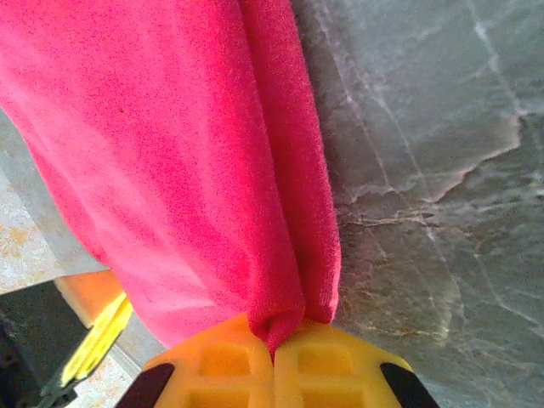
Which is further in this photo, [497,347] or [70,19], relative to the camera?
[70,19]

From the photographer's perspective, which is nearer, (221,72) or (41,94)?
(221,72)

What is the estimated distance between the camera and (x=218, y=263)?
96 millimetres

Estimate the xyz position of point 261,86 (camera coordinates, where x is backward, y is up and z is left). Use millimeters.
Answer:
(-64, 22, 3)

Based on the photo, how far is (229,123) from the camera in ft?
0.220

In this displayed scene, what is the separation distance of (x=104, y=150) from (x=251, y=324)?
0.081 meters

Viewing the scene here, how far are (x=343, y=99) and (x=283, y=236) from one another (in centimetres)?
3.1

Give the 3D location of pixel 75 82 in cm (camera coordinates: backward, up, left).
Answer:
(-10.9, 3.9, 6.6)

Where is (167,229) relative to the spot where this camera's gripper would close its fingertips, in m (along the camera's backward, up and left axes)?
(-0.013, 0.026, 0.035)

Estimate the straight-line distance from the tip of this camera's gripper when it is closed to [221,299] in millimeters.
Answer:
23

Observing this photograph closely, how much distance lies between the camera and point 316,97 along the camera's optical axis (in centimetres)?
6.4

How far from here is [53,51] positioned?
0.353 feet

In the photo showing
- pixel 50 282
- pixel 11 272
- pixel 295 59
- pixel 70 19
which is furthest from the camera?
pixel 11 272

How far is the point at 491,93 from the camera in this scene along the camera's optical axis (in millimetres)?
45

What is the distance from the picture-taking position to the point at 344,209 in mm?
72

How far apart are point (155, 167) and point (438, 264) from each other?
0.079 m

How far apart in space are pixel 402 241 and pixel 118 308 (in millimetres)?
200

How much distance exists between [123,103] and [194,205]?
3.7cm

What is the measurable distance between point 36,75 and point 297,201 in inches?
4.68

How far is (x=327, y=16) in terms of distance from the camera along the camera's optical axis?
0.055m

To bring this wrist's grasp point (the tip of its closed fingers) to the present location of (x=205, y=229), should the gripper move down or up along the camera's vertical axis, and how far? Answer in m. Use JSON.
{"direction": "up", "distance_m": 0.027}

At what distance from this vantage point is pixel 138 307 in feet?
0.607

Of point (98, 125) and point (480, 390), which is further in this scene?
point (98, 125)

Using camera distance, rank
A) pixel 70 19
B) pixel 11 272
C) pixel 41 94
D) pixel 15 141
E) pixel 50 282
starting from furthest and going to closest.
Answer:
1. pixel 11 272
2. pixel 15 141
3. pixel 50 282
4. pixel 41 94
5. pixel 70 19

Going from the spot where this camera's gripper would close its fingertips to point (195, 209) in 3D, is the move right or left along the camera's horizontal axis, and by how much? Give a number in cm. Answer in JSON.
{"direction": "left", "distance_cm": 2.3}

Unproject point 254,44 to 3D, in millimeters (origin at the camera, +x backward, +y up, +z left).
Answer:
(-62, 29, 4)

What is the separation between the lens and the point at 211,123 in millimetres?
69
